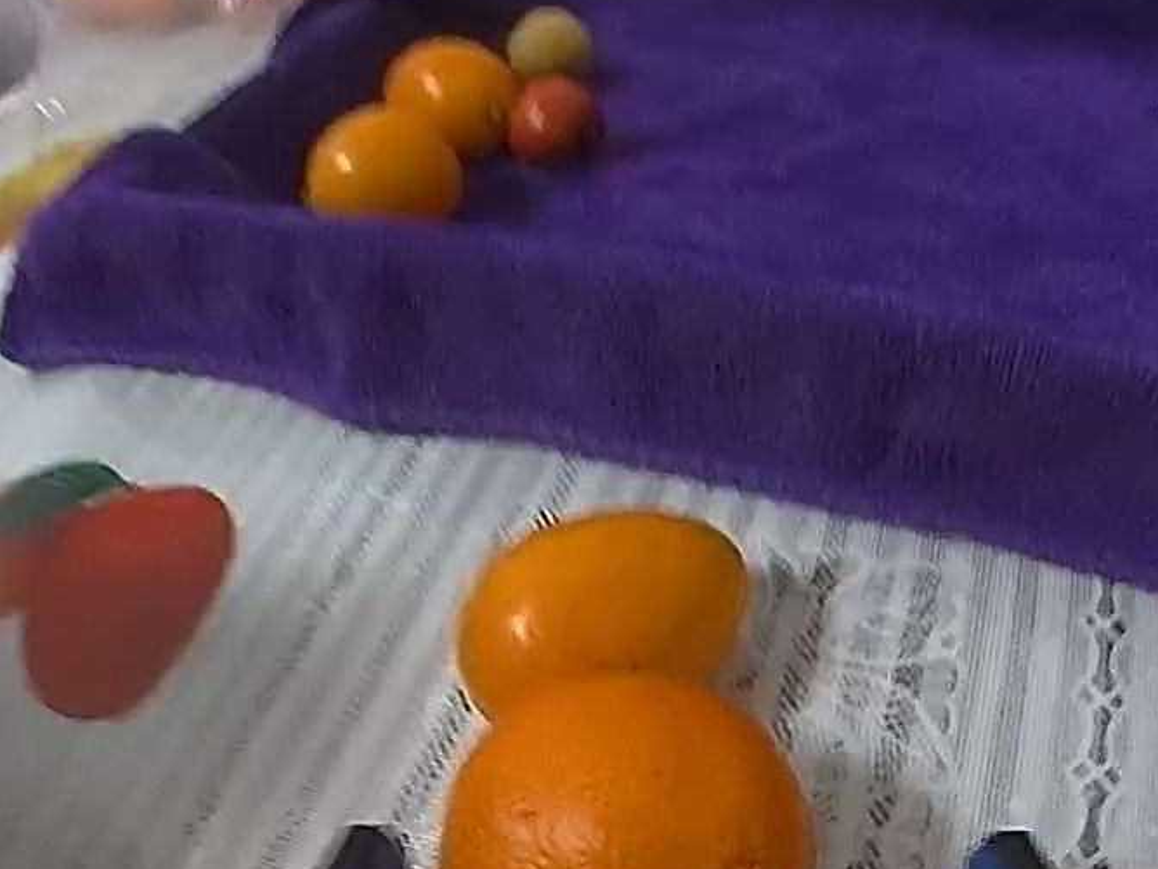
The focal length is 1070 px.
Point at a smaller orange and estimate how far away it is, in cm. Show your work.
Pixel: (604, 607)
Edges: (454, 622), (748, 584)
Span in the image = sqrt((748 - 454)^2 + (622 - 584)^2) = 296 px
Physical span: about 3.9 cm
Depth = focal length * physical span / span in the image = 1070 * 3.9 / 296 = 14.1 cm
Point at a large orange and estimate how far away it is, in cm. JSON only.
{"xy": [628, 842], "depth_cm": 10.2}
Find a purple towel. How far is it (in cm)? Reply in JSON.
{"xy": [924, 226], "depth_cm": 22.1}
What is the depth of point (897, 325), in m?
0.150
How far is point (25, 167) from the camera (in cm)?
29.9
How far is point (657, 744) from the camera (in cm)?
10.7
